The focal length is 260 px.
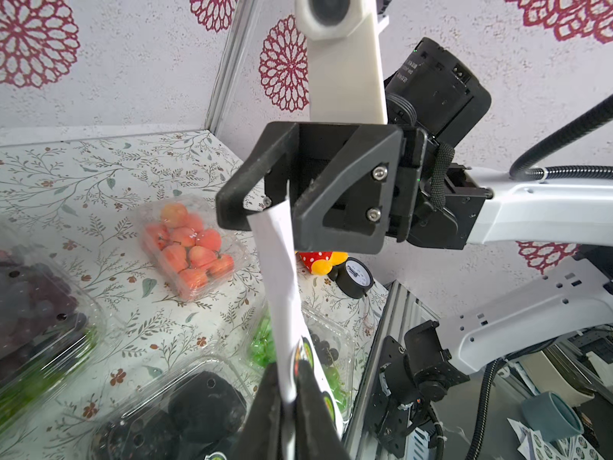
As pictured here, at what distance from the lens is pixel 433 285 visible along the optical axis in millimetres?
700

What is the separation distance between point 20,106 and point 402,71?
625mm

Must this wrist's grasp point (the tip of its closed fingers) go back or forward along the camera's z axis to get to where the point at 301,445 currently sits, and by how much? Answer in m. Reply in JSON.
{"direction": "back", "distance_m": 0.038}

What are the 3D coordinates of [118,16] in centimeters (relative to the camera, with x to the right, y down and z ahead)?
(-35.8, -38.0, 46.7)

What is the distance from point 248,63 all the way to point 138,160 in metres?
0.401

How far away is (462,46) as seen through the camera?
0.510 metres

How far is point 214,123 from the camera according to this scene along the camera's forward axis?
2.645 feet

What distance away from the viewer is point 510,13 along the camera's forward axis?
468mm

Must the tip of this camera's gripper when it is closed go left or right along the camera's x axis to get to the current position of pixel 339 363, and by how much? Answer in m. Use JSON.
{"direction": "right", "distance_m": 0.055}

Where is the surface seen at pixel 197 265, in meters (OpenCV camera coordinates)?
(-0.169, 0.051, 0.391)

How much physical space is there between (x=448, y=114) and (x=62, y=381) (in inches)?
15.91

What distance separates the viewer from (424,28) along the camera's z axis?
1.717 ft

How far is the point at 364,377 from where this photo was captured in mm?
463

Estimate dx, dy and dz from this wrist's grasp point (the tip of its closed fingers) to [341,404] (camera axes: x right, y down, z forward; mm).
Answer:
(50, 169, 253)

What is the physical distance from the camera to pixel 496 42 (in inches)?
19.21

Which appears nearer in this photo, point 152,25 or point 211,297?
point 211,297

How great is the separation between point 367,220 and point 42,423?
35.6 cm

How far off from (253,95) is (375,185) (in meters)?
0.731

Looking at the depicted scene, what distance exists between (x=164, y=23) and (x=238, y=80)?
0.770ft

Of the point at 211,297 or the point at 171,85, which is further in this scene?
the point at 171,85

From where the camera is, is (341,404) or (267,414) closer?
(267,414)

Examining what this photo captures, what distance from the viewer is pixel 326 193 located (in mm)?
113

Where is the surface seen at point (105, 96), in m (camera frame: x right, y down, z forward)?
(-0.434, -0.269, 0.530)

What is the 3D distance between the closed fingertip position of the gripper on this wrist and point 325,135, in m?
0.112

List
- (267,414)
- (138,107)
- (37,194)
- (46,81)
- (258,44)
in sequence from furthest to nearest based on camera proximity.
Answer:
(258,44) → (138,107) → (46,81) → (37,194) → (267,414)

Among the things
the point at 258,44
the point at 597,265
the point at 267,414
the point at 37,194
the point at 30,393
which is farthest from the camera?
the point at 258,44

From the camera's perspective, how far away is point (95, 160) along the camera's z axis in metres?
0.484
